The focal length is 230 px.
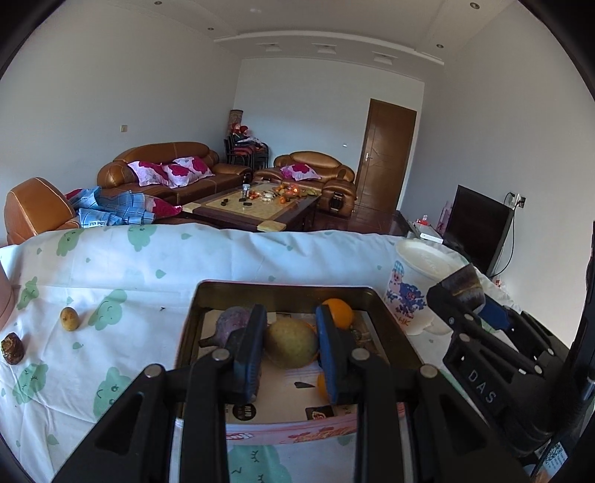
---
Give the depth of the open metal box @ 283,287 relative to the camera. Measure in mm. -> 240
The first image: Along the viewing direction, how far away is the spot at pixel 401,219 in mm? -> 3676
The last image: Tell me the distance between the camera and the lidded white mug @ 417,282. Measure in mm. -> 222
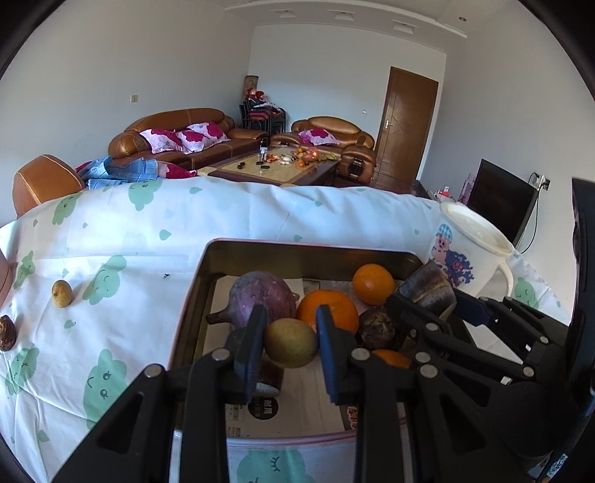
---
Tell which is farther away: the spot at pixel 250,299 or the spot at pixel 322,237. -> spot at pixel 322,237
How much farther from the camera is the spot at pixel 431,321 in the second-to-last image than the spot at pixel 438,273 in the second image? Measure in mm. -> 115
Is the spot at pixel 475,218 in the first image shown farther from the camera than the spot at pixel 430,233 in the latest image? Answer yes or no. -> Yes
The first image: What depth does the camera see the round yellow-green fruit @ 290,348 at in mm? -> 99
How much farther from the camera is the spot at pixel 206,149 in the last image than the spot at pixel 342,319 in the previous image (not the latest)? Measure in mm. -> 2002
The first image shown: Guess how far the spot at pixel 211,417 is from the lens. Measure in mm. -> 48
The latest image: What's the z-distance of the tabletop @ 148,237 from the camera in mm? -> 213
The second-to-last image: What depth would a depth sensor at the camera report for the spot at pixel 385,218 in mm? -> 3879
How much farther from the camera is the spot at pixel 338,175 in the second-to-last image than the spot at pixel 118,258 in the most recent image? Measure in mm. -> 3341
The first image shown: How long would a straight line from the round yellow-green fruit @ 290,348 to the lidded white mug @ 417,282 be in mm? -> 186
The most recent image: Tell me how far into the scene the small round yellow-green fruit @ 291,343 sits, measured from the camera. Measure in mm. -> 99
